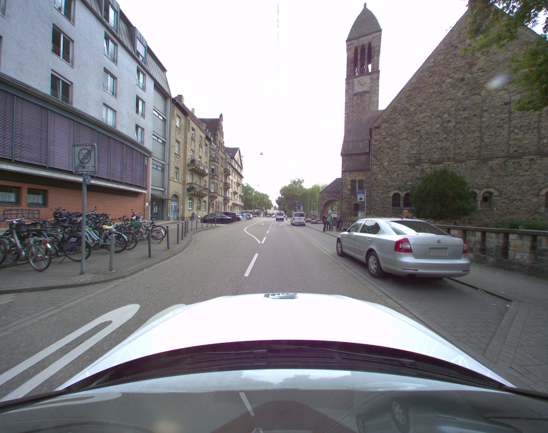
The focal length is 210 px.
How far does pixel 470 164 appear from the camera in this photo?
18136mm

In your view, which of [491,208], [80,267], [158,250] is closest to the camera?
[80,267]

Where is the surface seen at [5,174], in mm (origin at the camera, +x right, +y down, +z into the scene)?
(-13848, -2026, 10411)

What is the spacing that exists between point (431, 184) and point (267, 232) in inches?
558

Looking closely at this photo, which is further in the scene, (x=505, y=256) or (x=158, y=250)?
(x=158, y=250)

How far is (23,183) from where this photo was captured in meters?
11.1

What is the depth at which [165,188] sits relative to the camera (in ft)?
83.4

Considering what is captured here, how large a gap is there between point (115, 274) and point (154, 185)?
71.7 ft

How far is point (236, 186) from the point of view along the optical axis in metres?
69.2

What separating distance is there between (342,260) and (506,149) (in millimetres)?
21238

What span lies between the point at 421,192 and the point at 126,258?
2285cm

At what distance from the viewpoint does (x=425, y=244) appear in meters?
4.15

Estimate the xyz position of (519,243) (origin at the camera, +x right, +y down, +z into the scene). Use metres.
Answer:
(6.19, 0.71, 5.25)

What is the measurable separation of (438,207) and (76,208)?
2701 centimetres

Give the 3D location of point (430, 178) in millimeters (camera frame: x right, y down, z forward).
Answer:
(13144, -3090, 17679)

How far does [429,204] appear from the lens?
1747cm

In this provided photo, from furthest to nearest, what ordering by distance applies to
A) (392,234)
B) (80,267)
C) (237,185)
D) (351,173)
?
(237,185)
(351,173)
(80,267)
(392,234)

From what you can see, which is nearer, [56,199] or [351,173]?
[56,199]

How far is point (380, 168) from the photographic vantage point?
69.1 feet

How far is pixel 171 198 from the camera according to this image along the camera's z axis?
2476cm

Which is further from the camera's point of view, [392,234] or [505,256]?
[505,256]

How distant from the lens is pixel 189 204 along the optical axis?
32.1 metres

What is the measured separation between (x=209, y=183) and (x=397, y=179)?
33.4m
